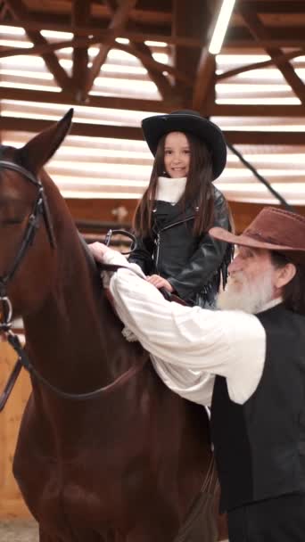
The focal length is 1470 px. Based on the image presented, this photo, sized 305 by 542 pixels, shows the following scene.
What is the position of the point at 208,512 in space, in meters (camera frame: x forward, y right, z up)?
(5.58, 0.21, -0.92)

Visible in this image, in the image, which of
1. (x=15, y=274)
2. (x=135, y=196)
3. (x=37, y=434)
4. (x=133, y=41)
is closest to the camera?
(x=15, y=274)

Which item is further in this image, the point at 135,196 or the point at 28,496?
the point at 135,196

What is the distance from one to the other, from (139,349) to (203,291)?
0.87m

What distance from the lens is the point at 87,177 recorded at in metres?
23.4

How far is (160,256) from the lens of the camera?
6257mm

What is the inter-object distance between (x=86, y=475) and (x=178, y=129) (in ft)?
6.06

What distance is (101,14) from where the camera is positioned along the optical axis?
21113 millimetres

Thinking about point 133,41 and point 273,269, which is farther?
point 133,41

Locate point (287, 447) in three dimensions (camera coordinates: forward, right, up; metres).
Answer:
(4.69, 0.43, -0.57)

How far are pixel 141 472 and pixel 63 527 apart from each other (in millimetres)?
360

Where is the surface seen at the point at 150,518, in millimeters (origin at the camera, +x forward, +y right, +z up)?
(5188, -8, -875)

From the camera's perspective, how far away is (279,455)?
4666mm

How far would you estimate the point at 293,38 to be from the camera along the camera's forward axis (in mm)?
20993

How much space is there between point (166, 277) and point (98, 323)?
42.7 inches

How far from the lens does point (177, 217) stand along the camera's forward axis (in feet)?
20.2

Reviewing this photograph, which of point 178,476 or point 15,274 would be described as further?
point 178,476

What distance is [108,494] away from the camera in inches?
199

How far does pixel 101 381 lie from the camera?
519cm

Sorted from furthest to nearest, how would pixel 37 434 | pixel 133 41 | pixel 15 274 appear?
pixel 133 41 > pixel 37 434 > pixel 15 274

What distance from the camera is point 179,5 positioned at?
19608 millimetres

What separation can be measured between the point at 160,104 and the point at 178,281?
15148 mm

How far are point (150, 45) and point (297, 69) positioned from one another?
7.59ft
